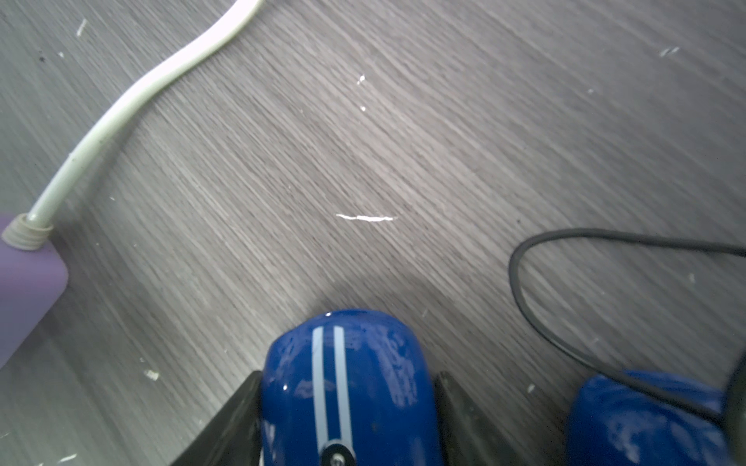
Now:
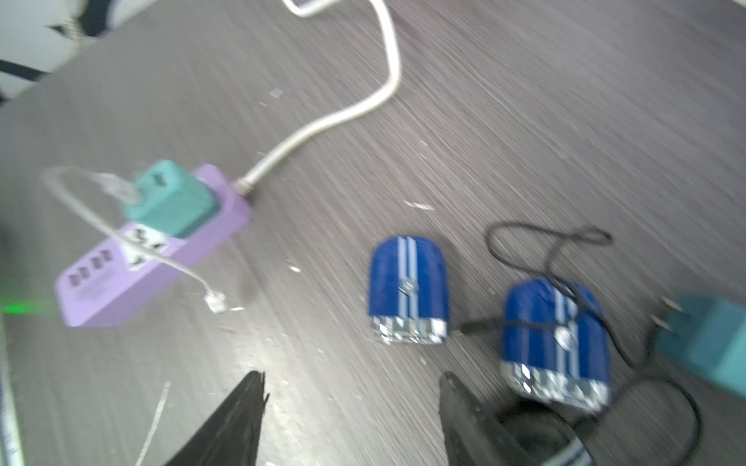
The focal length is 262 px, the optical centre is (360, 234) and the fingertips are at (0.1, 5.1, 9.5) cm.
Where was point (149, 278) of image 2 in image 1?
out of view
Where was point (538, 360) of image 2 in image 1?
out of view
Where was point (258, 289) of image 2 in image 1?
[99, 418]
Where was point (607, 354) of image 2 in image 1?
out of view
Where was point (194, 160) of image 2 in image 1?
out of view
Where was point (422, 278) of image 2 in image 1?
[362, 439]
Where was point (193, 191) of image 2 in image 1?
out of view
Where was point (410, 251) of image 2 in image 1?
[337, 370]
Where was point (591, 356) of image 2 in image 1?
out of view
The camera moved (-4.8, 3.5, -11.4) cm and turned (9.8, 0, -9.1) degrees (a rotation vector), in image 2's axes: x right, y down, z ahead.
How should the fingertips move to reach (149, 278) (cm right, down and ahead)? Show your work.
Same point in image 1: out of view, so can't triangulate
Estimated depth: about 21.0 cm
Right of the camera: about -17.0 cm
Down from the camera: about 3.3 cm
From the fingertips = (right, down, depth) - fingertips = (-17.0, 3.3, 21.0) - (0.1, 5.1, 9.5) = (-17.1, -1.8, 11.5) cm
Would closing now pinch that exact spot? no
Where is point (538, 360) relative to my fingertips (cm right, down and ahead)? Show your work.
Same point in image 1: out of view, so can't triangulate
Estimated depth: about 15.4 cm
Right of the camera: about 10.5 cm
Down from the camera: about 7.0 cm
From the fingertips = (right, down, depth) - fingertips = (10.5, 7.0, 15.4) - (0.1, 5.1, 9.5) = (10.4, 1.9, 5.9) cm
Would closing now pinch that exact spot? no
